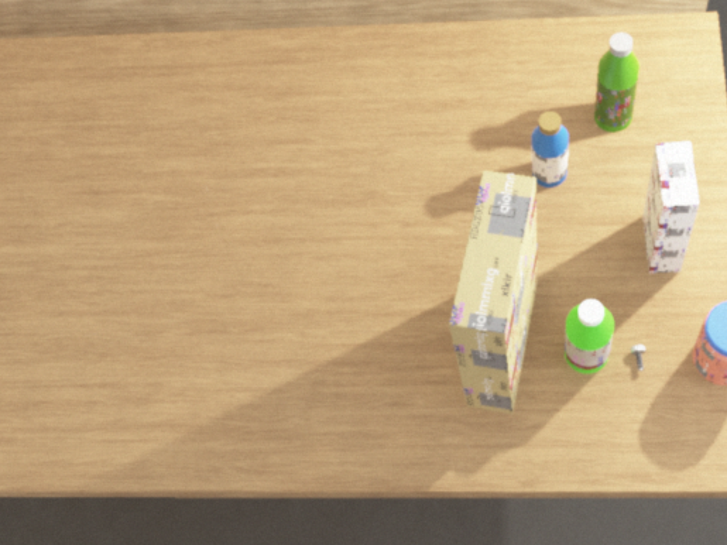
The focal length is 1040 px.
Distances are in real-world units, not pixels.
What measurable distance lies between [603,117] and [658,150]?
23.0 centimetres

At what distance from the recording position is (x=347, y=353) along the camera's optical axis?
4.665ft

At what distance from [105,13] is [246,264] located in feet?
2.068

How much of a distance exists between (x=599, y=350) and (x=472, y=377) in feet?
0.558

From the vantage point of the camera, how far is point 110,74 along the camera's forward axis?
1.693 meters

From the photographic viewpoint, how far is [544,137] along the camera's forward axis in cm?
138.6

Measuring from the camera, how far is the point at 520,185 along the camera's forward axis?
1.166m

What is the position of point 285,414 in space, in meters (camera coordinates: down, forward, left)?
(0.190, 1.399, 0.103)

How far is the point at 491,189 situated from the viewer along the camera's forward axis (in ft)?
3.837

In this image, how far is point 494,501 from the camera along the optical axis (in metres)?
2.135

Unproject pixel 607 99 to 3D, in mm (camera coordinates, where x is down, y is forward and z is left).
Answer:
(-243, 1437, -343)

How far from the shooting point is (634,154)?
1483mm

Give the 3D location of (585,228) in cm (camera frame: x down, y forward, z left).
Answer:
(-6.3, 144.6, -31.3)

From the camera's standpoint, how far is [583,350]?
50.51 inches

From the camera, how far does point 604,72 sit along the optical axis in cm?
139.7

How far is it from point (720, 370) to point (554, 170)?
0.364m
